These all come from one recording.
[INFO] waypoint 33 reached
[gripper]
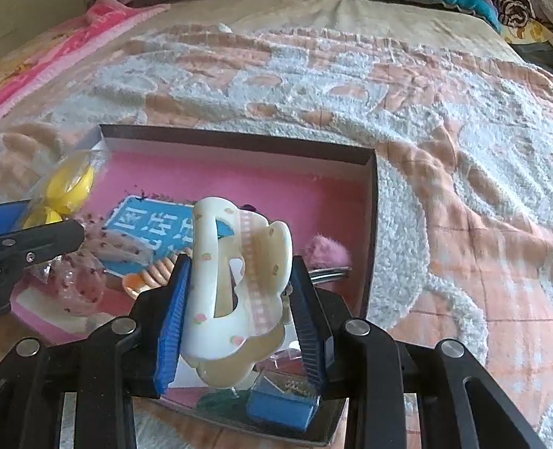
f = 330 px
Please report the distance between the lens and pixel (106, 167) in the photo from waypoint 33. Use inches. It's about 12.8 inches away.
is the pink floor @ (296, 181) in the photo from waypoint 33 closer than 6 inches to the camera Nope.
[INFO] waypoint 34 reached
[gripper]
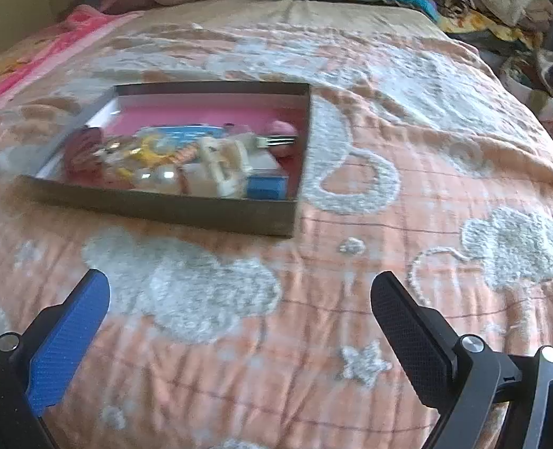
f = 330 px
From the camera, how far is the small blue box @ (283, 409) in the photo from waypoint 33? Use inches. Close to 5.2 inches.
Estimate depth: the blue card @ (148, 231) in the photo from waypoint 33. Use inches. The depth is 10.1 inches.
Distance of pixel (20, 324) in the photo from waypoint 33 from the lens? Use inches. The camera is 7.7 inches from pixel (20, 324) in the photo from waypoint 33.
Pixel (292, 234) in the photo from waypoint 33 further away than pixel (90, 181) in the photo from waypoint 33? Yep.
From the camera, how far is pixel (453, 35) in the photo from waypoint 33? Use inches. 23.7 inches, roughly.
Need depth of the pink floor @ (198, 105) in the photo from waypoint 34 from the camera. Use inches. I'd estimate 16.8 inches.
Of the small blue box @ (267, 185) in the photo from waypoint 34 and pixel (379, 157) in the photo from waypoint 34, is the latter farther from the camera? Yep.
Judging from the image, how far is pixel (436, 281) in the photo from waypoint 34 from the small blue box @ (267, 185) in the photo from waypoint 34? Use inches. Roughly 6.3 inches in a straight line.
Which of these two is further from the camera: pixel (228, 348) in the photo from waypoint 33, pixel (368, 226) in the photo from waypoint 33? Probably pixel (368, 226) in the photo from waypoint 33.
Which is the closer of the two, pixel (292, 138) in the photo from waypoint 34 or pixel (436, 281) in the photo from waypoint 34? Going with pixel (436, 281) in the photo from waypoint 34.
